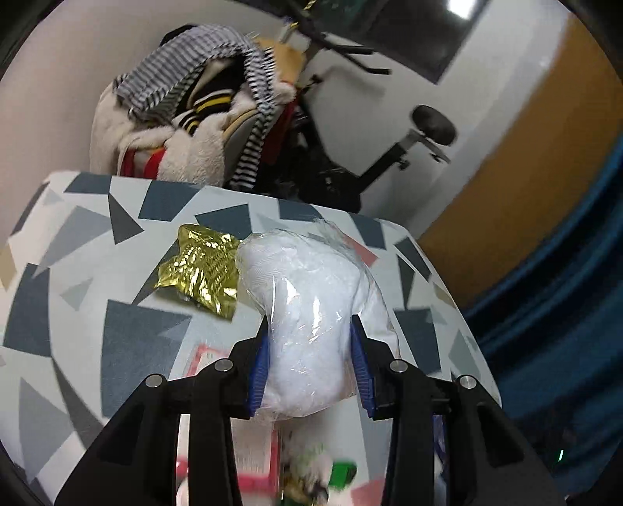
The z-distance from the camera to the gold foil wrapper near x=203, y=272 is eleven inches.
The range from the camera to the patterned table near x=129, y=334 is eight inches.
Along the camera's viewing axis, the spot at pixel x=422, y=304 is eighteen inches out.
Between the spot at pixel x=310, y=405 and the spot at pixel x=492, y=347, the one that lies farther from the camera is the spot at pixel x=492, y=347.
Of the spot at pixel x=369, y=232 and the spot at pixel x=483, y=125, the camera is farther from the spot at pixel x=483, y=125.
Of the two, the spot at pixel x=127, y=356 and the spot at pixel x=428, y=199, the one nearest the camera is the spot at pixel x=127, y=356.
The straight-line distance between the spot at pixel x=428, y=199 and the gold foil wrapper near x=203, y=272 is forty-six inches.
